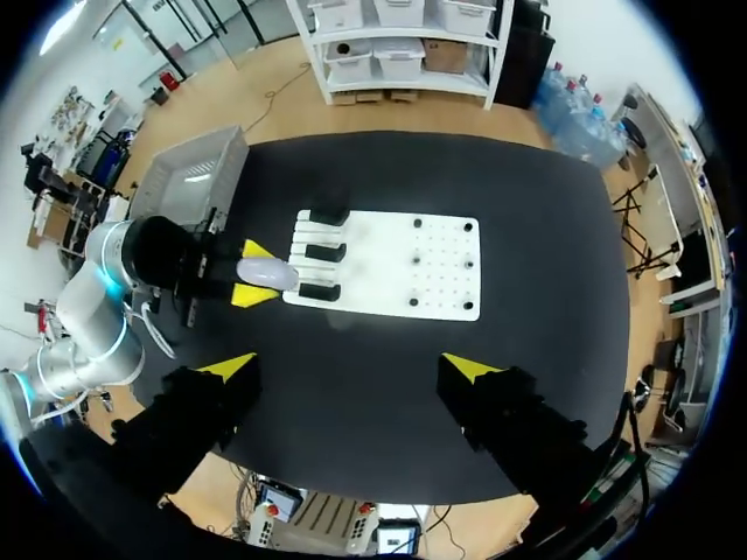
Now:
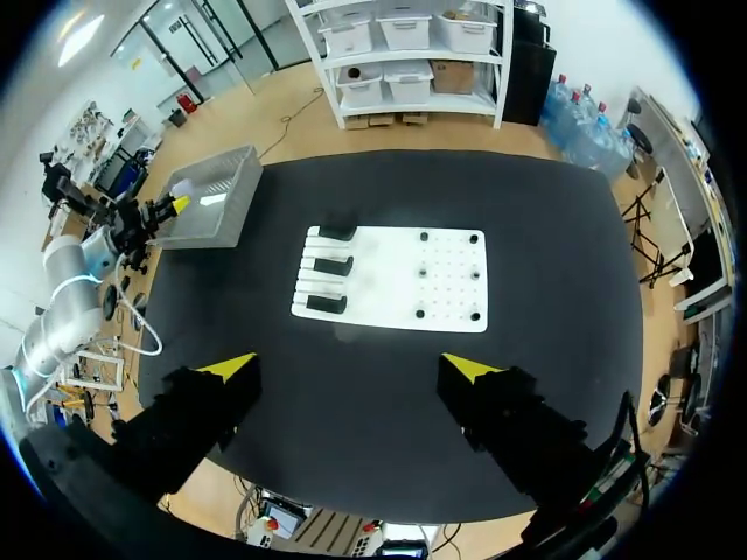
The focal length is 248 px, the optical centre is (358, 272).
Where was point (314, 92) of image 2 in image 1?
[300, 67]
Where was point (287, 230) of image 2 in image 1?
[276, 214]
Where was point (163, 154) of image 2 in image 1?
[146, 134]
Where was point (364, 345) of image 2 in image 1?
[358, 333]
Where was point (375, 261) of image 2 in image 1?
[368, 248]
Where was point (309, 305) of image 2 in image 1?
[302, 292]
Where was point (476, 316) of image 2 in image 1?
[469, 305]
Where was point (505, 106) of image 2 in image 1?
[498, 88]
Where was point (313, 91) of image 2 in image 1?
[299, 66]
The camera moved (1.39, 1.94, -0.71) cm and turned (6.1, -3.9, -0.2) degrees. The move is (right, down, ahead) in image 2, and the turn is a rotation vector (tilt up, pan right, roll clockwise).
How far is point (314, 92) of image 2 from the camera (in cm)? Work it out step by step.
In image 1: (300, 67)
Lens distortion: too large to triangulate
Estimated depth ~ 193.4 cm
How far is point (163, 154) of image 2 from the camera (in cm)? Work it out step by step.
In image 1: (146, 134)
Lens distortion: too large to triangulate
Estimated depth ~ 244.5 cm
